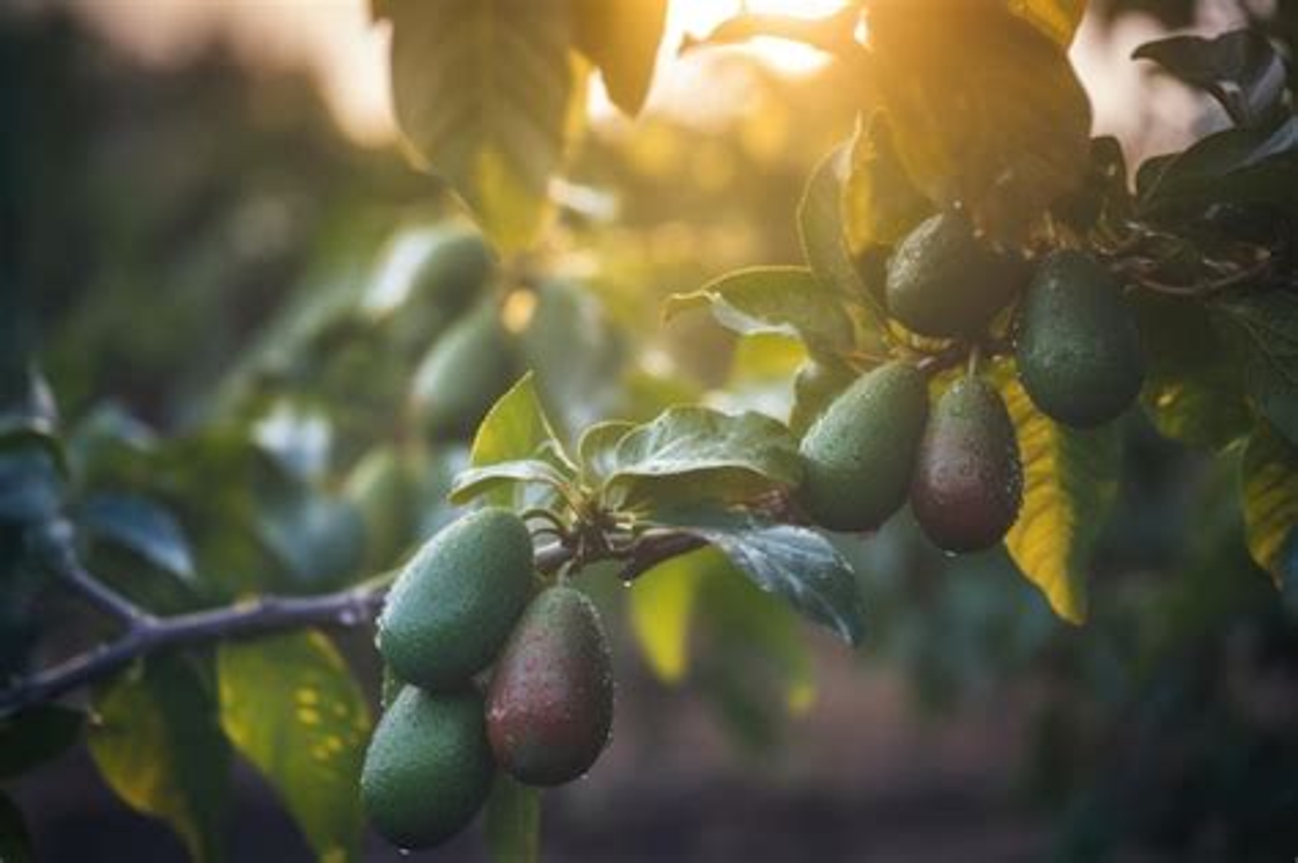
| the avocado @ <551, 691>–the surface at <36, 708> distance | 1.5 feet |
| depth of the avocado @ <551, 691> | 3.7 feet |
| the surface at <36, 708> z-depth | 4.7 feet |
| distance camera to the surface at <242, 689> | 4.9 feet |
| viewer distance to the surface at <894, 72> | 3.6 feet |
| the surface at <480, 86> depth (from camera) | 4.0 feet |
